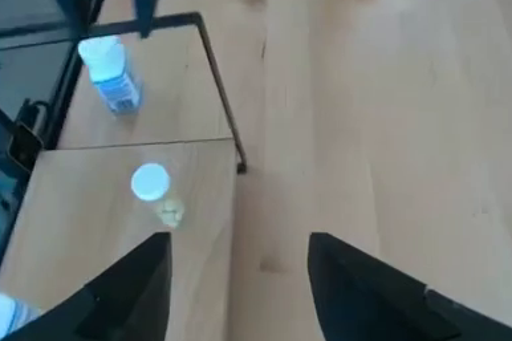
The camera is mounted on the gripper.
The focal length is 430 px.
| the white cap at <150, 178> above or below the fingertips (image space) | Above. |
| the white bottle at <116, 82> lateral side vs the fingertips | Left. |
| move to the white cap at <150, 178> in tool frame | 5 cm to the left, 5 cm down, 18 cm forward. |
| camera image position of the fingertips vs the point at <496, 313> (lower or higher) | Higher. |
